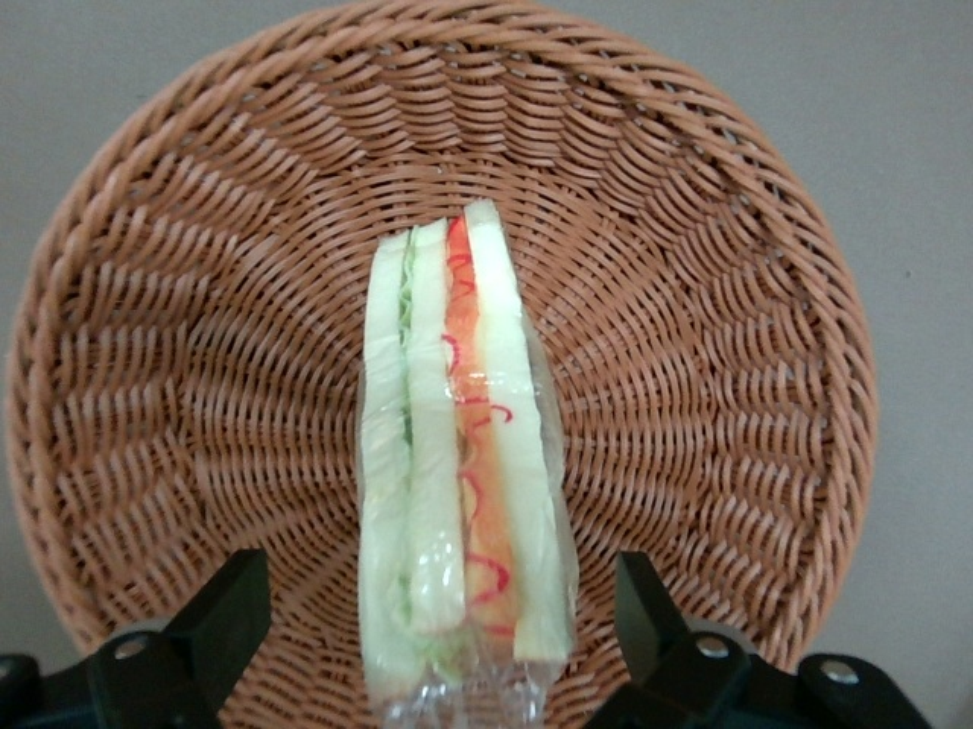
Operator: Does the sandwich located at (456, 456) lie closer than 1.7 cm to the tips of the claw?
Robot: No
